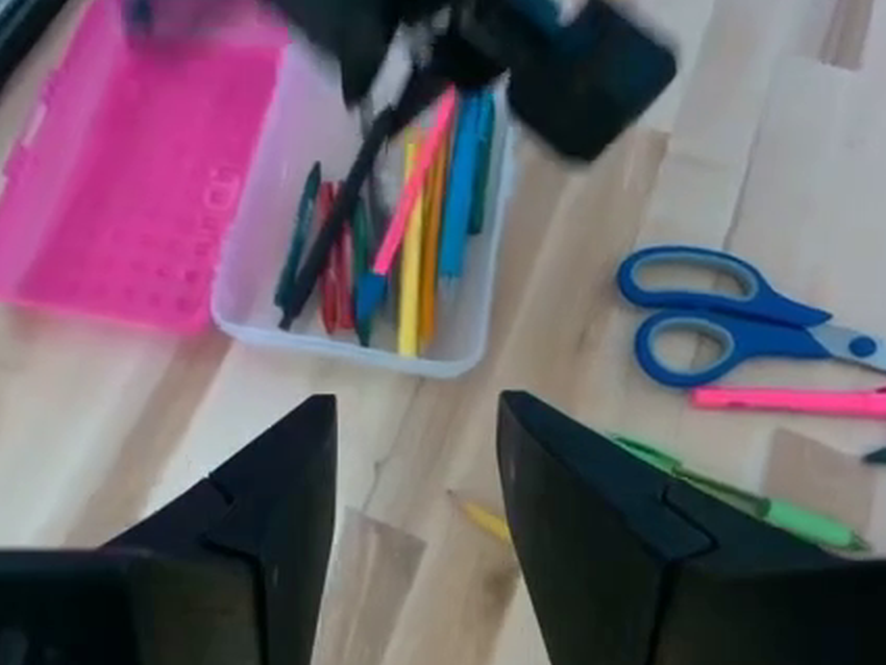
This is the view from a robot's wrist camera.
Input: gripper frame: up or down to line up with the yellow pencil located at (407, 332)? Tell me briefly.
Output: Shift down.
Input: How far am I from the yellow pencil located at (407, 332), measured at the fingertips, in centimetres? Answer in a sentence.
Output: From the fingertips, the distance to the yellow pencil located at (407, 332) comes to 22.9 centimeters.
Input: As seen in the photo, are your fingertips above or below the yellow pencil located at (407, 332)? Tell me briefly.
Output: In the photo, the fingertips are below the yellow pencil located at (407, 332).
